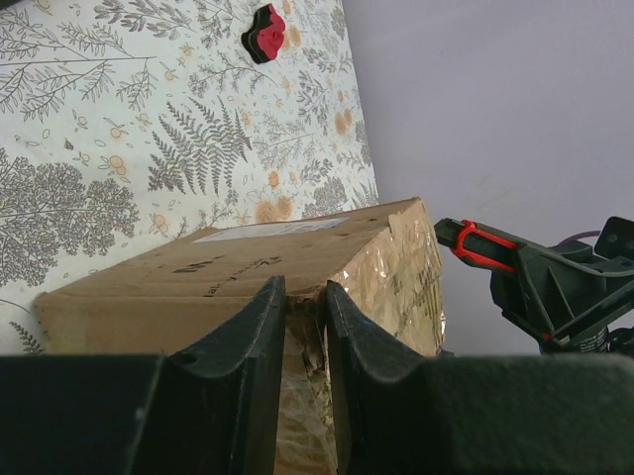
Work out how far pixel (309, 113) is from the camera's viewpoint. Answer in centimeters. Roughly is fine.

58cm

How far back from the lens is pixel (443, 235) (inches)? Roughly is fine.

11in

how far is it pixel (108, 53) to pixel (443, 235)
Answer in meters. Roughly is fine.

0.30m

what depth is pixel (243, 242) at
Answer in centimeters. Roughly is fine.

27cm

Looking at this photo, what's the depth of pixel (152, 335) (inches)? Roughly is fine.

7in

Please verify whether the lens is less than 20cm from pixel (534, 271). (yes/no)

No

